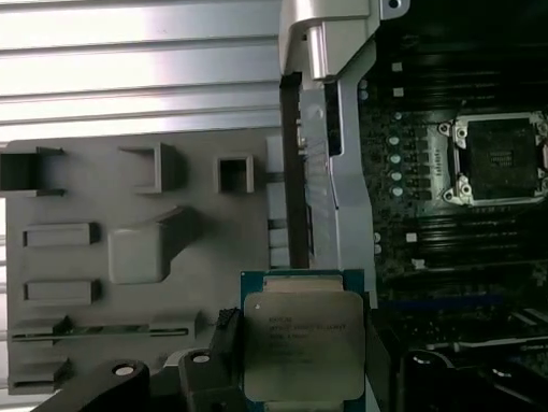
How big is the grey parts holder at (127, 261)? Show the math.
Real size ≈ 21.7 cm
Opposite edges: (8, 268), (268, 250)
Apparent size = √((268 - 8)² + (268 - 250)²) = 261 px
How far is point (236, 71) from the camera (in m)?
0.369
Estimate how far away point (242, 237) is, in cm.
35.9
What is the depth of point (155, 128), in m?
0.365
